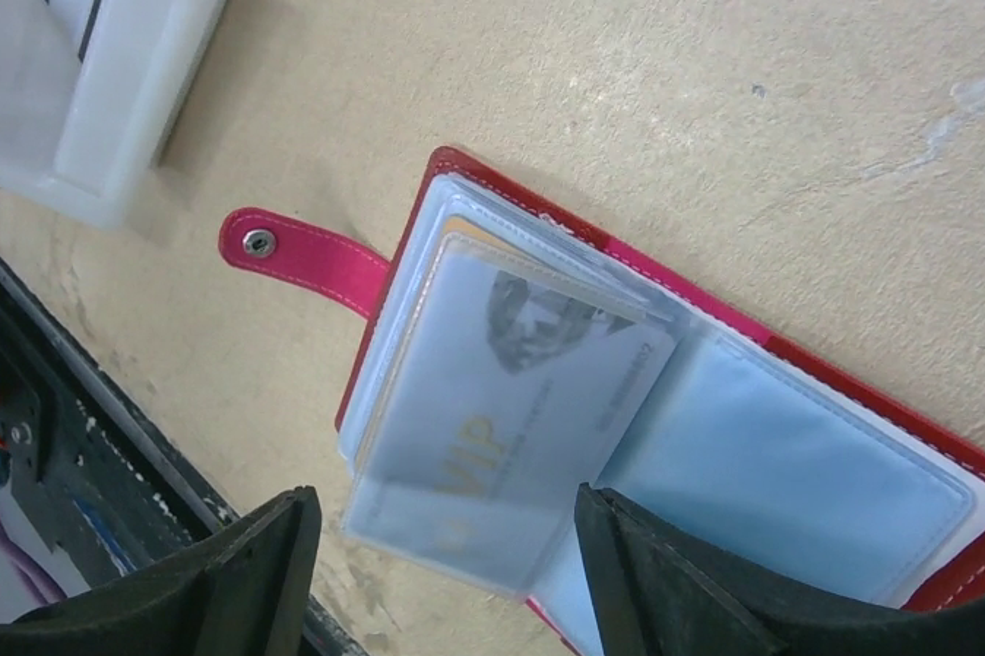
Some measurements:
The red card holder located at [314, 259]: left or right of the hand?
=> Left
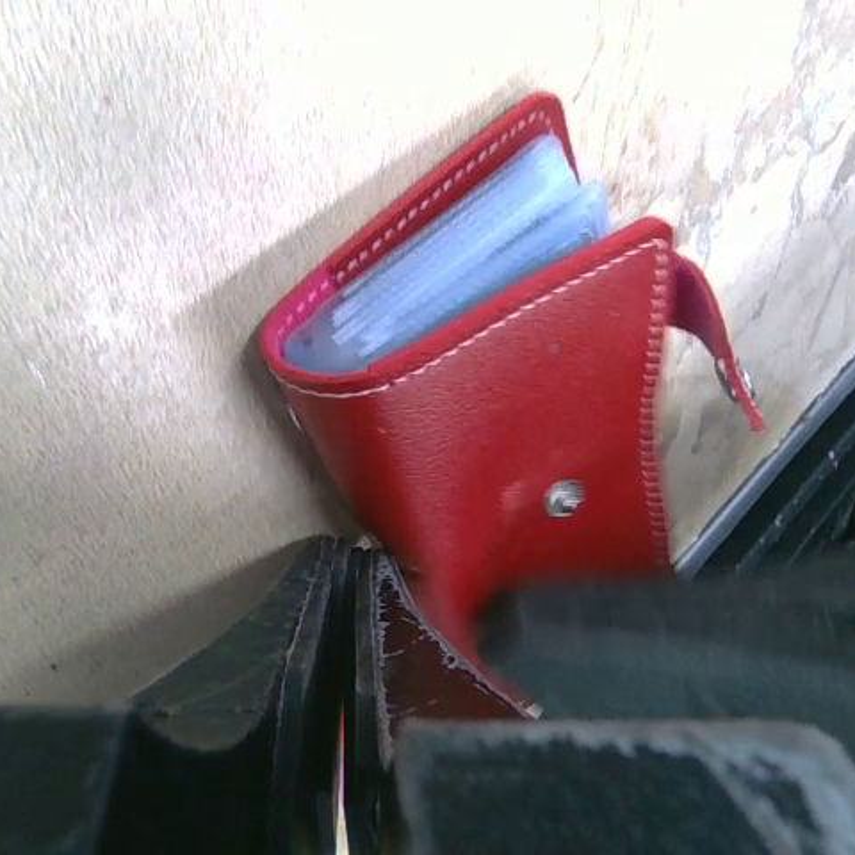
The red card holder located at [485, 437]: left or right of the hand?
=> Right
